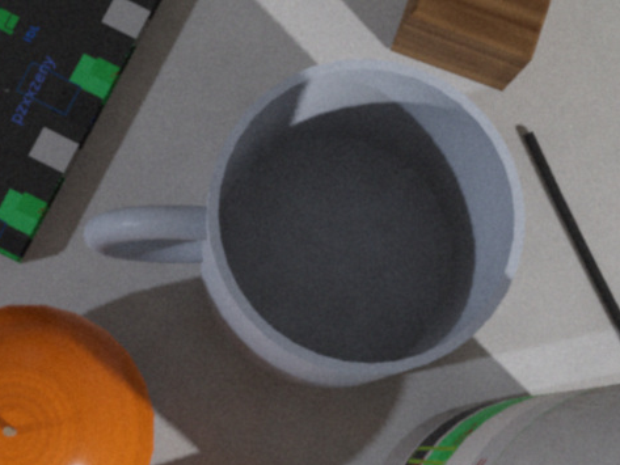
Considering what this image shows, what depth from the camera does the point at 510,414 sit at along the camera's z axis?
1.127 ft

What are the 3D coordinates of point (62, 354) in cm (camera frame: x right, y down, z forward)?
(-7.2, 3.5, 38.9)

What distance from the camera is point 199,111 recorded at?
472 mm

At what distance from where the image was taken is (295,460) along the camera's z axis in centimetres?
45.7

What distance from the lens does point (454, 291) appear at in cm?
45.5

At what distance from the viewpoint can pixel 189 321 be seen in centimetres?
46.0

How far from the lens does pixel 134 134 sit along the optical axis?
0.469 meters

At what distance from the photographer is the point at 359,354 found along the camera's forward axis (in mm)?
461

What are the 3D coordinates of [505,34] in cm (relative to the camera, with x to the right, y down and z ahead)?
(6.4, -6.5, 44.3)

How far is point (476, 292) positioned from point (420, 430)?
0.060 m

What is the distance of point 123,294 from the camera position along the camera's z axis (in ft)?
1.508
